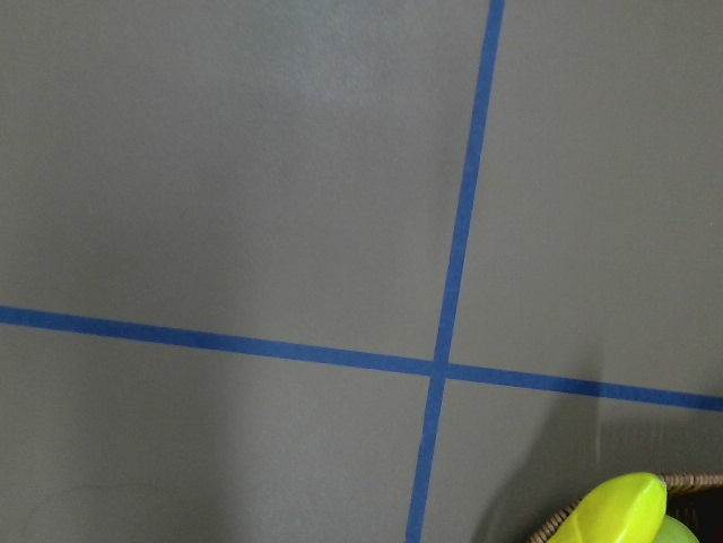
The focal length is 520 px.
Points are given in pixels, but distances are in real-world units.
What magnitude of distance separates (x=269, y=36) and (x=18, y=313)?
220 mm

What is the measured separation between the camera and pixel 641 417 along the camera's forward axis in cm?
34.8

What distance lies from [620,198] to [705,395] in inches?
5.80

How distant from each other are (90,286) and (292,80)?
171 mm

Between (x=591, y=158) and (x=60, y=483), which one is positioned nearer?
(x=60, y=483)

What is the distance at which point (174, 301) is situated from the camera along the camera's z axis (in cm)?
31.0

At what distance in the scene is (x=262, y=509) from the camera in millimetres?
317

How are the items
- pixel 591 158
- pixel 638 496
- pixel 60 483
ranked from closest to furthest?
pixel 638 496, pixel 60 483, pixel 591 158

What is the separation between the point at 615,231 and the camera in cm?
34.6

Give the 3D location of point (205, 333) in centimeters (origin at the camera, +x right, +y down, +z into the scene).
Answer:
(-9.4, 3.8, 31.3)

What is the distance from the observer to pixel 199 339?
0.31 metres

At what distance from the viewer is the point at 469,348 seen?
0.33 m

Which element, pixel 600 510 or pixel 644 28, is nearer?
pixel 600 510

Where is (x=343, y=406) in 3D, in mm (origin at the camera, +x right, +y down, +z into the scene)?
(-11, 85, 323)

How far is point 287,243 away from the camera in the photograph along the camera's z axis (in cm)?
31.9

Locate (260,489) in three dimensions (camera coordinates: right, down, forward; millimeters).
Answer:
(-62, 133, 316)

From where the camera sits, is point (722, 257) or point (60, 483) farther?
point (722, 257)

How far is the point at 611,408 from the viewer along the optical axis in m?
0.35

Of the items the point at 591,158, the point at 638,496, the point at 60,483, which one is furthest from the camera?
the point at 591,158

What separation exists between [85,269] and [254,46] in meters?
0.17

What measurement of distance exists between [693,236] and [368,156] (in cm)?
22.8

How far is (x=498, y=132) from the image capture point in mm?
336

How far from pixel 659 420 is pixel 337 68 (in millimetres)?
314
